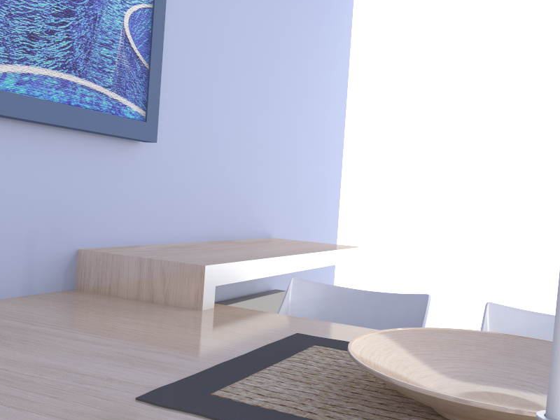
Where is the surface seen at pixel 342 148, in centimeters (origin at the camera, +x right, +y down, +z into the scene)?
(39, -38, 382)

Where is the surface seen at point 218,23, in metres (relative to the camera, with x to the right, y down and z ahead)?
(-0.25, -0.75, 2.49)

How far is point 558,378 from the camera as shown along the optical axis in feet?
1.95

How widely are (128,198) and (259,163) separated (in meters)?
0.91

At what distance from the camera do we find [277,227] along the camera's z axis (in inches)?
122

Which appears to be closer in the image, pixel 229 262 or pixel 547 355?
pixel 547 355

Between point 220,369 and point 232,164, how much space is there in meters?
1.62

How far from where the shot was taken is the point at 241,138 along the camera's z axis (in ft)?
8.89

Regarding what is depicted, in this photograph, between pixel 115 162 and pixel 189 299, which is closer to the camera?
pixel 189 299

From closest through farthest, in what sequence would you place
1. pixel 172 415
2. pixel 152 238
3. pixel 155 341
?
pixel 172 415 → pixel 155 341 → pixel 152 238

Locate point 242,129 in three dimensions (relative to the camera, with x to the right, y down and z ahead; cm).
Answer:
(-16, -35, 271)

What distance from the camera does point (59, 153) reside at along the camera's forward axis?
1.79 metres

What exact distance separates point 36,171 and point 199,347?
782 mm

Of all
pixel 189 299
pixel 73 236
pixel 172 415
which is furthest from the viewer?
pixel 73 236

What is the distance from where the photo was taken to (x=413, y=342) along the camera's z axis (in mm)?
1166

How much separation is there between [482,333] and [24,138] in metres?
1.26

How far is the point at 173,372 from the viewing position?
1.09 metres

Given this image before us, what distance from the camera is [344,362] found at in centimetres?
123

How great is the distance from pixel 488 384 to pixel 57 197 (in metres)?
1.28

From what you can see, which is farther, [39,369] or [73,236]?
[73,236]

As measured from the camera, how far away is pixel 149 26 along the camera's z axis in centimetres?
200

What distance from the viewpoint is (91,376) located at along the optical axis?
1.03m

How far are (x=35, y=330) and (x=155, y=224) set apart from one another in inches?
35.9
